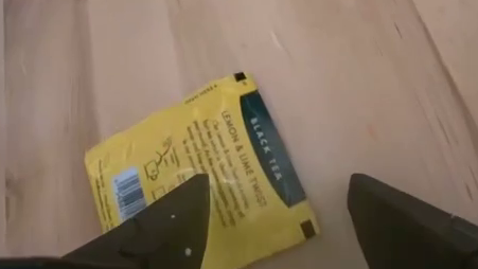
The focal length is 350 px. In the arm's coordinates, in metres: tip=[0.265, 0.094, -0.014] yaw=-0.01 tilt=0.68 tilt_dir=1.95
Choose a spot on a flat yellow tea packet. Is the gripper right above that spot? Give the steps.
Flat yellow tea packet: pixel (243, 215)
Going straight down, the gripper lands at: (286, 189)
Gap right in the picture ≈ -0.015 m
Gap up in the picture ≈ -0.008 m
Picture right, in the arm's axes = (cos(yaw), sin(yaw)) = (cos(-0.01), sin(-0.01)) = (1.000, -0.010)
Picture up, in the arm's axes = (-sin(yaw), cos(yaw)) = (0.010, 1.000)
Move = gap right · picture right + gap up · picture up = -0.015 · (1.000, -0.010) + (-0.008) · (0.010, 1.000) = (-0.015, -0.008) m
Target = tip + move = (0.265, 0.094) + (-0.015, -0.008) = (0.250, 0.086) m
Length of the move = √((-0.015)² + (-0.008)²) = 0.017 m
Lined up (within 0.02 m)? 0.017 < 0.02, so yes
